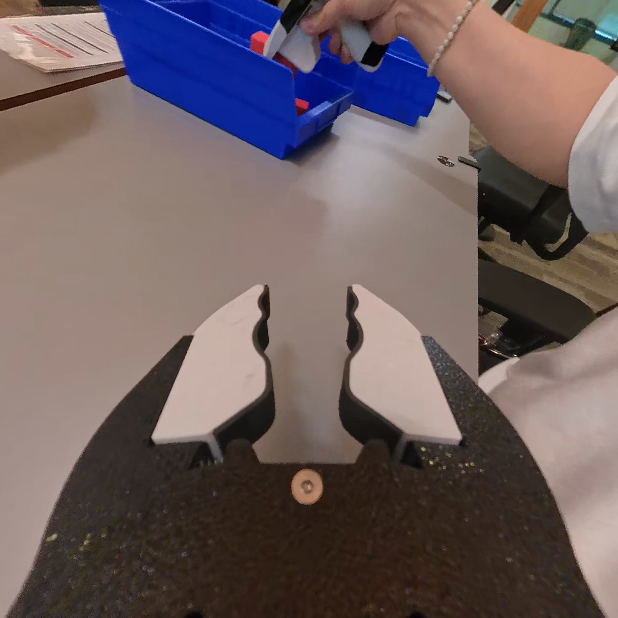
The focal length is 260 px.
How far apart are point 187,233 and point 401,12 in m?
0.34

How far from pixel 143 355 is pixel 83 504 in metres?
0.16

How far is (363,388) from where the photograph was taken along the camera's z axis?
7.3 cm

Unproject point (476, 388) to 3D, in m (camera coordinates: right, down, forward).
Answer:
(0.047, 0.022, 0.073)

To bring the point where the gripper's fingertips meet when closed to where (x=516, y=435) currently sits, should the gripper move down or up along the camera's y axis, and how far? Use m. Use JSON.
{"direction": "down", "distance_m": 0.041}

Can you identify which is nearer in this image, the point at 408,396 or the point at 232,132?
the point at 408,396

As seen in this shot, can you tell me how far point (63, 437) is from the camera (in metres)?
0.15

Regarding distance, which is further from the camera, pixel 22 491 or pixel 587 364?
pixel 587 364

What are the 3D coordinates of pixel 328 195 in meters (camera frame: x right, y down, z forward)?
(0.026, -0.150, 0.344)

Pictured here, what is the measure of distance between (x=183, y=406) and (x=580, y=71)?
47.0 cm

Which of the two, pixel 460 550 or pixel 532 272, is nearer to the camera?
pixel 460 550

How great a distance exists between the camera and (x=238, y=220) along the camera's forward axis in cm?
28.3

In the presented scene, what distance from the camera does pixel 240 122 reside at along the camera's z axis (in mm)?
350

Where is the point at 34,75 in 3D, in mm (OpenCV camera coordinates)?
(-364, -310, 345)

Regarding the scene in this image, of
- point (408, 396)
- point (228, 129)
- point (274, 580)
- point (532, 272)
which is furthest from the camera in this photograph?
point (532, 272)

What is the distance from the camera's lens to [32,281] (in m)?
0.20

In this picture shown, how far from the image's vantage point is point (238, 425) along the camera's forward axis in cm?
6.6

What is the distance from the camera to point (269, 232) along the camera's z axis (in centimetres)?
28.4

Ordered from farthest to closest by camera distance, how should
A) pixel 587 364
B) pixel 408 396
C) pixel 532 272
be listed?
pixel 532 272 → pixel 587 364 → pixel 408 396

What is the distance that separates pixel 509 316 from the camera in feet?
1.21

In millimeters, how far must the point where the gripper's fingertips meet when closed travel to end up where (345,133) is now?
437

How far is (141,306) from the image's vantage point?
0.680 feet

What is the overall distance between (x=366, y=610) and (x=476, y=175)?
61.0 centimetres

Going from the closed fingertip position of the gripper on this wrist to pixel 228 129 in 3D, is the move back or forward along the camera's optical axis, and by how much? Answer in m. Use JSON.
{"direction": "forward", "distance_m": 0.225}

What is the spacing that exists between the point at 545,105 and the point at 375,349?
394 millimetres

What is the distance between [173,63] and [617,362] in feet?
1.85

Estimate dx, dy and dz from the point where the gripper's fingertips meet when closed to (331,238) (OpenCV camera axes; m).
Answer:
(0.026, -0.071, 0.157)
